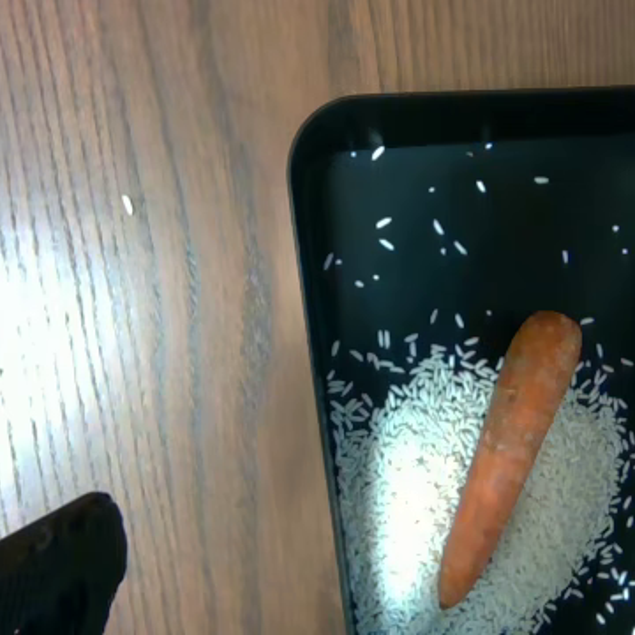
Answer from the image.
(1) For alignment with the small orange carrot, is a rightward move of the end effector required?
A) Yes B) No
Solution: A
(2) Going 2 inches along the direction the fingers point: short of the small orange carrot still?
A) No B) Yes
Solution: B
